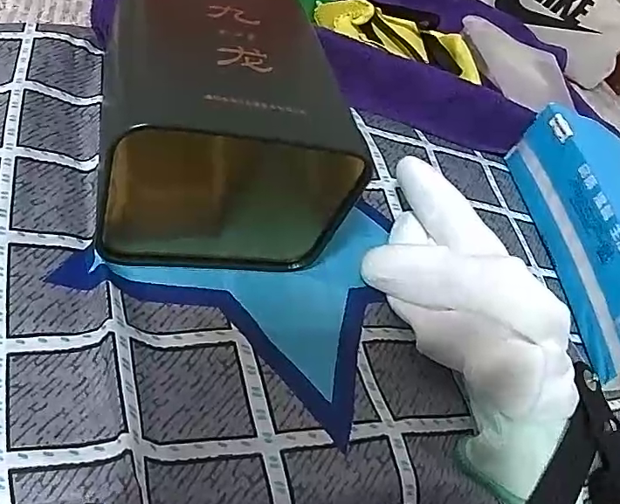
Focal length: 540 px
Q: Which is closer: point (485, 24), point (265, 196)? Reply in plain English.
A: Comparing how far point (485, 24) and point (265, 196) are from the camera, the nearer is point (265, 196).
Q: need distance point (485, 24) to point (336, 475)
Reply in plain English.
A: The straight-line distance between point (485, 24) and point (336, 475) is 14.3 in.
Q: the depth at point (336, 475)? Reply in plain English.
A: The estimated depth of point (336, 475) from the camera is 6.0 in.
